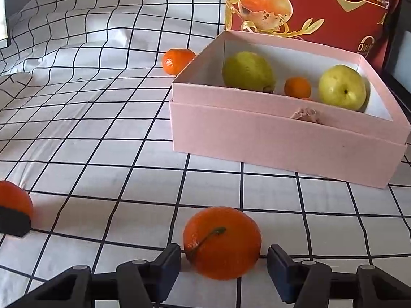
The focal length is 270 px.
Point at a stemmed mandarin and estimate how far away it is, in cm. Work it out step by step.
Location: (221, 242)
Edge pixels: (182, 244), (261, 244)
Span in pixels = 261 - 182 = 79 px
Real span ~ 4.0 cm
Distance = focal length * real span / span in pixels = 270 * 4.0 / 79 = 13.7 cm
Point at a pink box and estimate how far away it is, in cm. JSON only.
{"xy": [287, 139], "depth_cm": 20.7}
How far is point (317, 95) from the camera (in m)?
0.33
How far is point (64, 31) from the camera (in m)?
0.38
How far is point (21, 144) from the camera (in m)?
0.25
